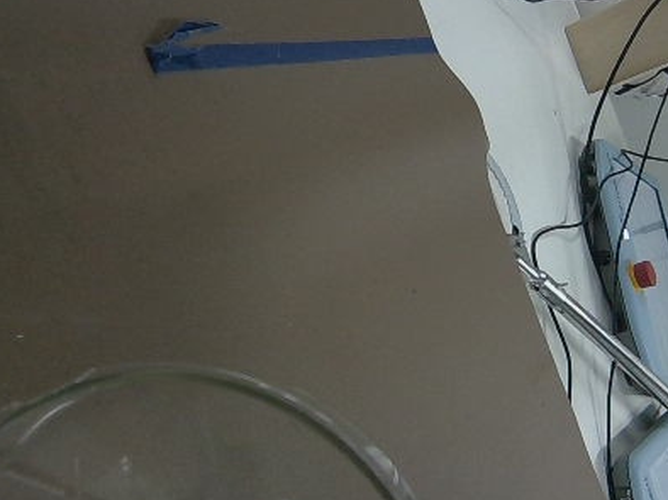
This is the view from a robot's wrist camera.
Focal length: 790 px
> Looking at this photo, is pixel (436, 499) or pixel (640, 39) farther from where the picture was taken? Answer in a sentence.
Pixel (640, 39) is deeper.
> How far is pixel (268, 411) away from pixel (300, 353) (millimetres)? Answer in a sentence.
It comes to 29 mm.
> Quick one: pixel (319, 27) or pixel (300, 353), which is farther out from the camera? Answer in a sentence.
Pixel (319, 27) is more distant.
> Which of these two is further from the camera: pixel (589, 365), pixel (270, 22)? Answer in a sentence.
Pixel (589, 365) is further.
> Is the separation between pixel (268, 411) and the camera under 200 mm?
Nope
